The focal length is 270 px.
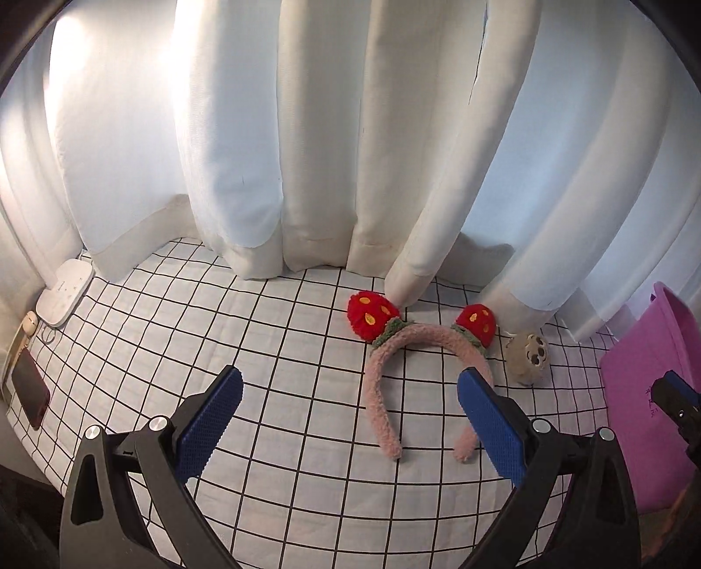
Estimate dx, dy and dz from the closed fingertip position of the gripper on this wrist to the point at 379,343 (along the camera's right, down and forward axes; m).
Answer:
(0.030, 0.018, 0.142)

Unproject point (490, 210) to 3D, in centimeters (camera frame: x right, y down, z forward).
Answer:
(17.1, -10.0, 28.8)

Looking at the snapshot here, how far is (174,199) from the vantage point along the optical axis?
333 mm

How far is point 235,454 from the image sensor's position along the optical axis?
8.19 inches

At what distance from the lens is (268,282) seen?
349 millimetres

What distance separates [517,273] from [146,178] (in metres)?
0.509

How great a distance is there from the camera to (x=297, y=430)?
0.770ft

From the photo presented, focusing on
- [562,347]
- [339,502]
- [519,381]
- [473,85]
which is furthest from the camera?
[562,347]

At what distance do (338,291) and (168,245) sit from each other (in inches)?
11.99

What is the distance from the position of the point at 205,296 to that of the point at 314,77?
287 mm

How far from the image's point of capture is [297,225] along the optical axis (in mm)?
298

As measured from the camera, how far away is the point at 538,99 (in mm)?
166

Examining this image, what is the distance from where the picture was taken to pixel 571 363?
310mm

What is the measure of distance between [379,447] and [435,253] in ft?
0.663

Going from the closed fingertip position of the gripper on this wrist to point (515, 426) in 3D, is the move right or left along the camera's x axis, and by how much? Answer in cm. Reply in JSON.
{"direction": "right", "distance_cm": 5.2}

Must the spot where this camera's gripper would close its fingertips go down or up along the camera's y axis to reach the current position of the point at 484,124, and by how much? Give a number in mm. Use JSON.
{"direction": "up", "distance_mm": 160}

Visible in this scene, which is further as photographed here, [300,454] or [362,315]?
[362,315]

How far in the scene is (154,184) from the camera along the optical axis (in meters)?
0.295

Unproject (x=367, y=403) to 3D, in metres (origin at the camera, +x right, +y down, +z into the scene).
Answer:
(0.016, 0.106, 0.242)

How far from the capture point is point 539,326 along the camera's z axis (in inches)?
12.06

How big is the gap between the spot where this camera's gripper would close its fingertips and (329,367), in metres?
0.160

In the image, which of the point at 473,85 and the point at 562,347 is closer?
the point at 473,85

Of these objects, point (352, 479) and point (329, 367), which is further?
point (329, 367)

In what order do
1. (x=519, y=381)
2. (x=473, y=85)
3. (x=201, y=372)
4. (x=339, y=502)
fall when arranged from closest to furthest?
(x=473, y=85), (x=339, y=502), (x=201, y=372), (x=519, y=381)

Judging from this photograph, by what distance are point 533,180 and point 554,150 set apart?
1.90 inches

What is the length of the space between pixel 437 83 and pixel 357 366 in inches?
11.47

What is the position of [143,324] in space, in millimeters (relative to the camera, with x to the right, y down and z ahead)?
(-274, 44, 277)
